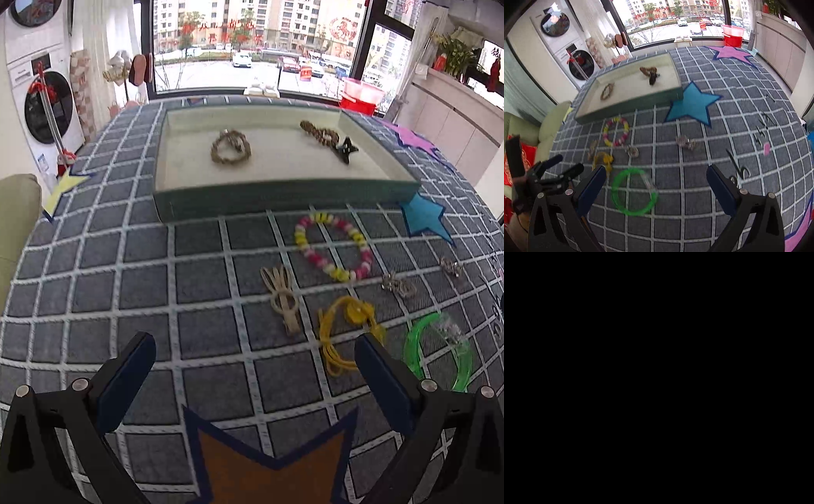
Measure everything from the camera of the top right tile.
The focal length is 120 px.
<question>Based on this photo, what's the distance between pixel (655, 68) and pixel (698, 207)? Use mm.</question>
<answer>337 mm</answer>
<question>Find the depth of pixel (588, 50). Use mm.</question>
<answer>1295 mm</answer>
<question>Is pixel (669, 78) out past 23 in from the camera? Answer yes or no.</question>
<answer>No</answer>
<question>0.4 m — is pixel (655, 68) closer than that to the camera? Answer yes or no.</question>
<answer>Yes</answer>
